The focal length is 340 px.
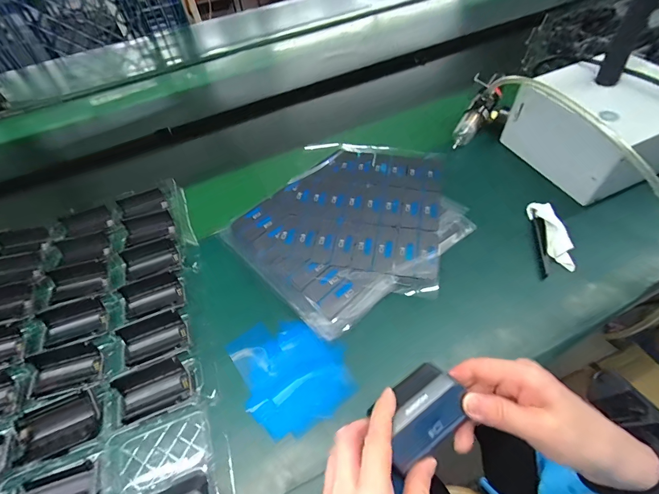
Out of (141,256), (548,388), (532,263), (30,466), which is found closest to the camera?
(548,388)

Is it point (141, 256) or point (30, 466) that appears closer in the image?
point (30, 466)

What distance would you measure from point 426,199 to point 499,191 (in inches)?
4.30

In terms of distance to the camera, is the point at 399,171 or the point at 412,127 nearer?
the point at 399,171

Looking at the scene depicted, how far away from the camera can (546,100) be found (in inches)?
17.80

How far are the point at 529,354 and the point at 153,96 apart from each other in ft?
5.09

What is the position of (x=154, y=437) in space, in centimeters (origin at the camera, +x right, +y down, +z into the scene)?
(-17.6, 19.1, 34.2)

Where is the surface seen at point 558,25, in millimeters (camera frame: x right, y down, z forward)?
(434, -421, 646)

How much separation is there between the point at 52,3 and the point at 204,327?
143.7 centimetres

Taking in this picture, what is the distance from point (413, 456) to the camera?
0.25 m

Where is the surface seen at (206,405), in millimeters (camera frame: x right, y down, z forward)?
(-125, 161, 345)

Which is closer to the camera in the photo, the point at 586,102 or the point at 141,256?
the point at 141,256

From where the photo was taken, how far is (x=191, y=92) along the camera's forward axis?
5.349ft

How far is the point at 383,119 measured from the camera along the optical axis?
149.1cm

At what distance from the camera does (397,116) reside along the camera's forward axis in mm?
1436

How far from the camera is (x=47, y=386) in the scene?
0.37 m

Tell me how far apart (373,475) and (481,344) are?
20.9 centimetres

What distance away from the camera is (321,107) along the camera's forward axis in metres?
1.62

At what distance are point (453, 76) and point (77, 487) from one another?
4.263ft

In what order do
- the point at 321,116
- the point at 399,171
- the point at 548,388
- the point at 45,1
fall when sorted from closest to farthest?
the point at 548,388 < the point at 399,171 < the point at 45,1 < the point at 321,116

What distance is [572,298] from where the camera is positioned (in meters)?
0.39

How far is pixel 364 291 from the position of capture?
40.3 centimetres

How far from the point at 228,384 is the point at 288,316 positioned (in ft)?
0.31
